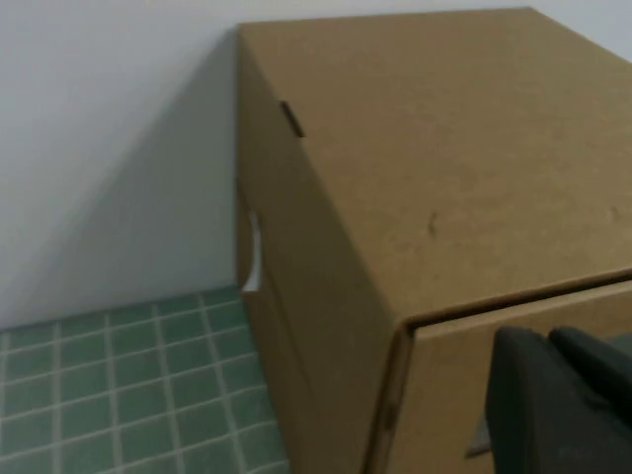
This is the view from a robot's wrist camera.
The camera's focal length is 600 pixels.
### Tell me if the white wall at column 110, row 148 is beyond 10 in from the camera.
yep

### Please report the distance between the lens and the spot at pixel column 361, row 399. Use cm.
That's 30.4 cm.

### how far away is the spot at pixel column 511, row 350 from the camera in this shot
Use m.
Depth: 0.106 m.

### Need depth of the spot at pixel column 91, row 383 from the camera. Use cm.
It's roughly 57.0 cm from the lens.

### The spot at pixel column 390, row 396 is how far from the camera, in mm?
That's 277 mm.

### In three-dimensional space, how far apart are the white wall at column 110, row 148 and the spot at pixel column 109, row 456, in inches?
The distance is about 10.5 in.

